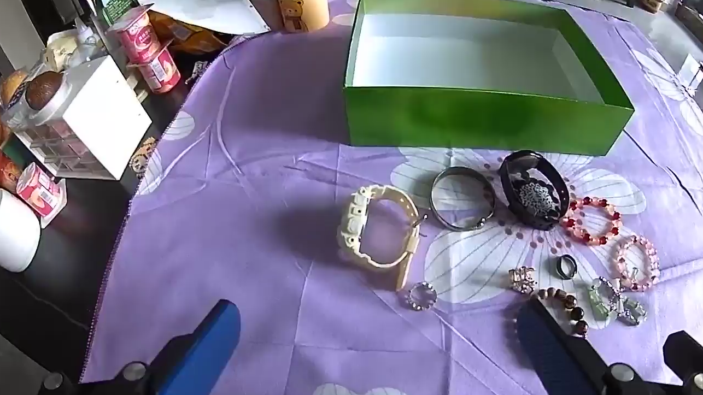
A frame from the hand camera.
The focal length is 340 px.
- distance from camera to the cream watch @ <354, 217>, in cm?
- ~23.4 cm
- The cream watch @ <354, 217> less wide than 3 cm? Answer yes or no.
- no
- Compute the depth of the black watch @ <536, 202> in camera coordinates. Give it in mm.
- ~278 mm
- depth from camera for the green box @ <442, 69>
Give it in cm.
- ~37.4 cm
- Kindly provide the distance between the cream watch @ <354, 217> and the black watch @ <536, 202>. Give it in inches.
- ~6.5 in
